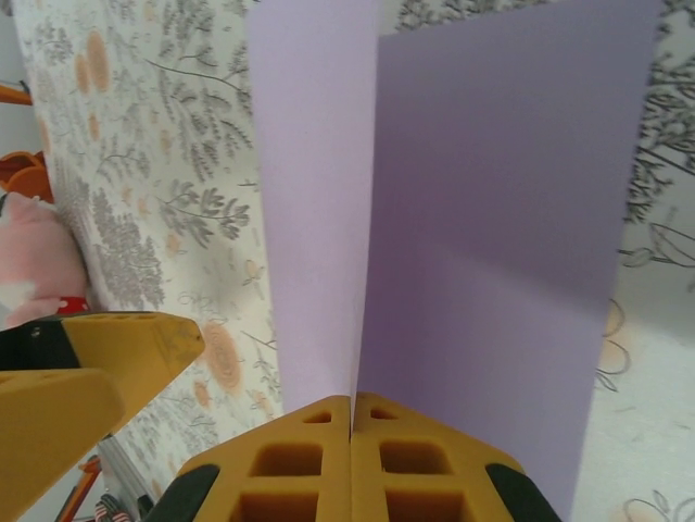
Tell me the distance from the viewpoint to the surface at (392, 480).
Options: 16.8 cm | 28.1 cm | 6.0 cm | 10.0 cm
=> 6.0 cm
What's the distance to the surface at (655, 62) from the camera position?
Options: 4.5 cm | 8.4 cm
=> 8.4 cm
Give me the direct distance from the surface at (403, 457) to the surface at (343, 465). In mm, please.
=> 14 mm.
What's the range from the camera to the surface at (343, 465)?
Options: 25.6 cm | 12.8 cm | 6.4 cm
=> 6.4 cm
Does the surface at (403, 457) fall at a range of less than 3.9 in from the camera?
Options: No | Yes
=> Yes
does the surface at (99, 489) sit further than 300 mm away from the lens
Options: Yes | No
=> Yes
